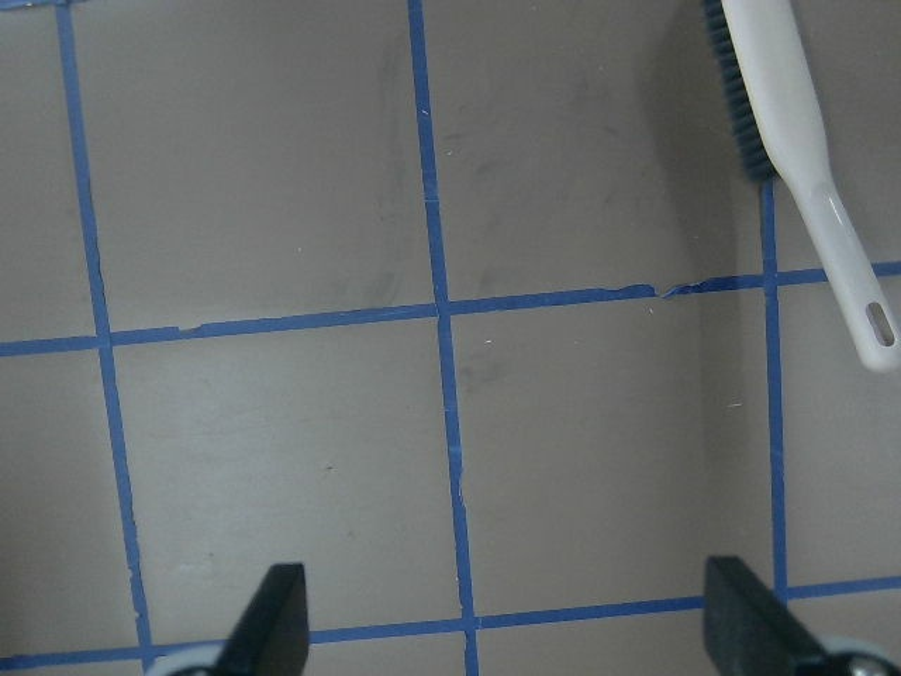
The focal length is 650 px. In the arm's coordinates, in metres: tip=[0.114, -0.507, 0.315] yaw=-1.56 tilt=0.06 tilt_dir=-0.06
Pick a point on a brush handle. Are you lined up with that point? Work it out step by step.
Brush handle: pixel (870, 323)
Going straight down, the gripper lands at: (470, 401)
Error right in the picture ≈ 0.242 m
Error up in the picture ≈ 0.055 m
Picture right, in the arm's axes = (cos(yaw), sin(yaw)) = (cos(-1.56), sin(-1.56)) = (0.011, -1.000)
Picture up, in the arm's axes = (-sin(yaw), cos(yaw)) = (1.000, 0.011)
Move = error right × picture right + error up × picture up = 0.242 × (0.011, -1.000) + 0.055 × (1.000, 0.011) = (0.058, -0.241) m
Target = tip + move = (0.114, -0.507) + (0.058, -0.241) = (0.172, -0.748) m
Length of the move = √(0.058² + (-0.241)²) = 0.248 m
Lined up (within 0.02 m)? 0.248 ≥ 0.02, so no
